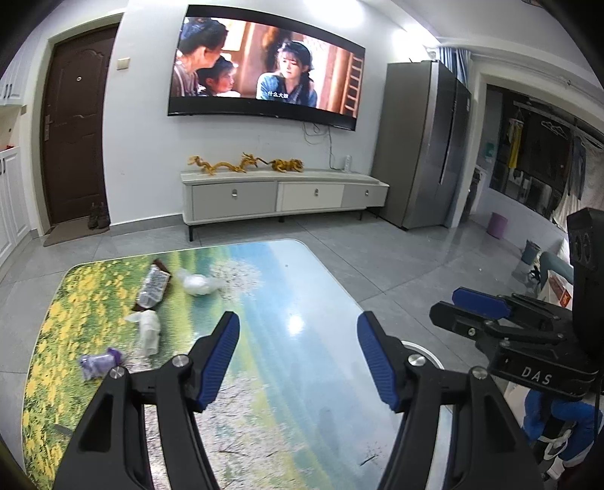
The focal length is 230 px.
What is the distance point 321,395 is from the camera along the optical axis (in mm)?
237

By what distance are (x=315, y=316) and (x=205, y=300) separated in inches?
7.01

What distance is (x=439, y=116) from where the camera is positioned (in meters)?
1.538

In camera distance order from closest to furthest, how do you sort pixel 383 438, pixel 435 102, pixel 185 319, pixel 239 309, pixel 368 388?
pixel 383 438, pixel 368 388, pixel 185 319, pixel 239 309, pixel 435 102

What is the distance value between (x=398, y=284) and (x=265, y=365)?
3.924 feet

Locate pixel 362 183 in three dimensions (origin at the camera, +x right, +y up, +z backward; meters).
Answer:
(0.559, 0.618, -1.925)

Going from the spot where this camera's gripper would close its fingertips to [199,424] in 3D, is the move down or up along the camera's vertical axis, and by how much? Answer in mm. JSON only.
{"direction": "down", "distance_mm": 147}

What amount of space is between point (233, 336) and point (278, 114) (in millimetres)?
1744

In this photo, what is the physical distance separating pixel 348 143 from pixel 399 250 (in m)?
1.100

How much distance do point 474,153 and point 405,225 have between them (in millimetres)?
1494

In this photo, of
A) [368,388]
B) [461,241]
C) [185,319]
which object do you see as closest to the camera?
[368,388]

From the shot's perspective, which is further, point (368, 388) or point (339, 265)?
point (339, 265)

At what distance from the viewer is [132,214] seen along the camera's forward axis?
4.482ft

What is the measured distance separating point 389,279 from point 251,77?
1619 millimetres

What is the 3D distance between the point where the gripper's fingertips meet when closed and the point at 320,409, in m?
0.169

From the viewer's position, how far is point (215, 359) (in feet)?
0.267

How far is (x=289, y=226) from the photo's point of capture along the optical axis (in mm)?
1795

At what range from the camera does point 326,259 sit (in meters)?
1.423

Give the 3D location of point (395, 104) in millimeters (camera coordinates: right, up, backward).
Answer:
(947, 1472, -1786)

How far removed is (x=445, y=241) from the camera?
80.51 inches

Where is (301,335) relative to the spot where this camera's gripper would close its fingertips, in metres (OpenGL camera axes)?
(0.003, -0.081, -0.187)

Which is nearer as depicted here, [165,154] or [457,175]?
[165,154]

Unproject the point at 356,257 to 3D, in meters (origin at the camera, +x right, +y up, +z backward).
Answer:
(0.381, -0.022, -1.505)

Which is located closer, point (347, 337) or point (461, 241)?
point (347, 337)

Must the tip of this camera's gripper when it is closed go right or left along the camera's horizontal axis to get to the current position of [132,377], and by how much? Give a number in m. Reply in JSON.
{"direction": "left", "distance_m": 0.063}

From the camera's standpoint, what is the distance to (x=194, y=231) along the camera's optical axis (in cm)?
151.9

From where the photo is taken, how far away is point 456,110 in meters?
1.614
